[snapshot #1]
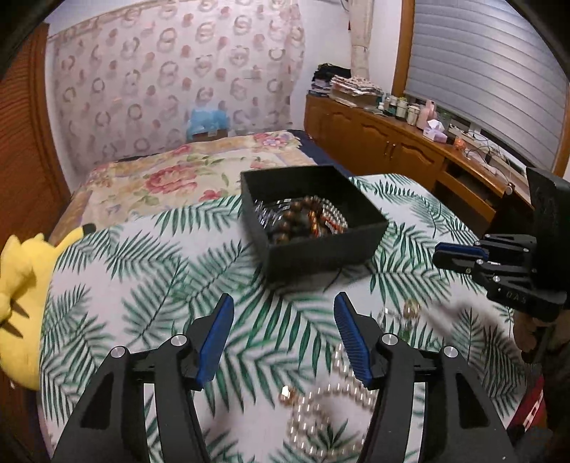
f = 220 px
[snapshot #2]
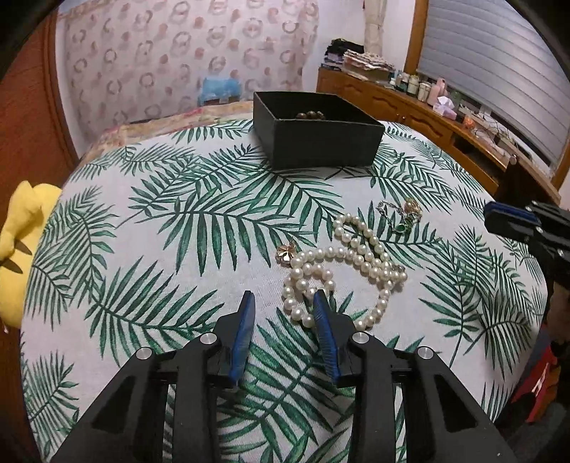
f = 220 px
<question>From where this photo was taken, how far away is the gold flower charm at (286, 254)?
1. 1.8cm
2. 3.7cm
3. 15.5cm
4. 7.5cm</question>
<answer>3</answer>
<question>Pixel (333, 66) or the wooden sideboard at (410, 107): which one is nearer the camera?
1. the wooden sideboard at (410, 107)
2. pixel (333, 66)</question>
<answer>1</answer>
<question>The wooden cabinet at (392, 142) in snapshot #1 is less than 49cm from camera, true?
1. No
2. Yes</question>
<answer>1</answer>
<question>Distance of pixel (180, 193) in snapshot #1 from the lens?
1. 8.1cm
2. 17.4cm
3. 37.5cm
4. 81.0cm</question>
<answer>4</answer>
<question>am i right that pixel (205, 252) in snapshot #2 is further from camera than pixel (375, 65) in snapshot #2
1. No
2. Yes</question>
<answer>1</answer>
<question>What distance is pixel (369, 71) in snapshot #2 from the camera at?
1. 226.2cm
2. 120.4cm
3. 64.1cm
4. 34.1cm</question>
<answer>2</answer>
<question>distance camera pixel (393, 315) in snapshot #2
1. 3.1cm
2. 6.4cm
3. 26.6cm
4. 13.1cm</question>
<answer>4</answer>
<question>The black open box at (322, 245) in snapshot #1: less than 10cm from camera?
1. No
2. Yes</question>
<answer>1</answer>
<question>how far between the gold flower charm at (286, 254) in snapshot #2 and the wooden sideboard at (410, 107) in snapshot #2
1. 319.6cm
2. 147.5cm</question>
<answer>2</answer>
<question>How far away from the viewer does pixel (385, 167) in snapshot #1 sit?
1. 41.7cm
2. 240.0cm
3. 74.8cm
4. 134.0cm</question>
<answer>4</answer>
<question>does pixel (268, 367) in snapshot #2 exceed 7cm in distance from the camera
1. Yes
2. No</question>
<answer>1</answer>
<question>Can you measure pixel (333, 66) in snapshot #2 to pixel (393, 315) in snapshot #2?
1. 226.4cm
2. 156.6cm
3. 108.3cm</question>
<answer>1</answer>
